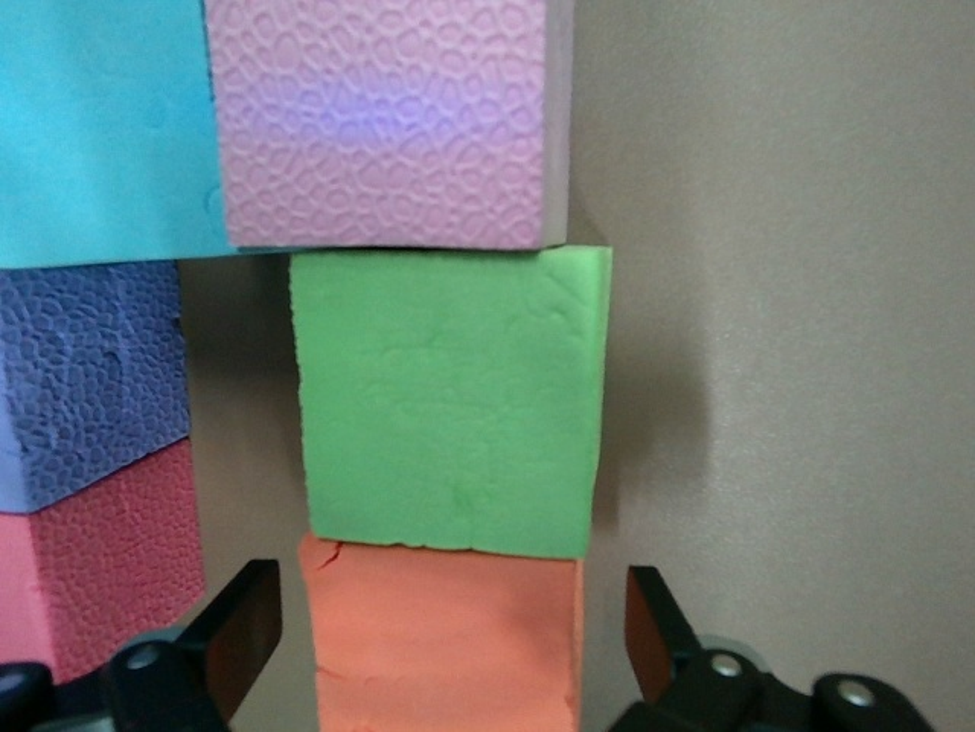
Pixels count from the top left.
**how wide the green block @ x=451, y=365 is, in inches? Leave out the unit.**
2.3

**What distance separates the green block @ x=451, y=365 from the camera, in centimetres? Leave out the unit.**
11.2

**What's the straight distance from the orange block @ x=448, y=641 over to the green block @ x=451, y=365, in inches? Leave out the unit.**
2.4

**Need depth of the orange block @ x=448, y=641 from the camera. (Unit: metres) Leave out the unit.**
0.127

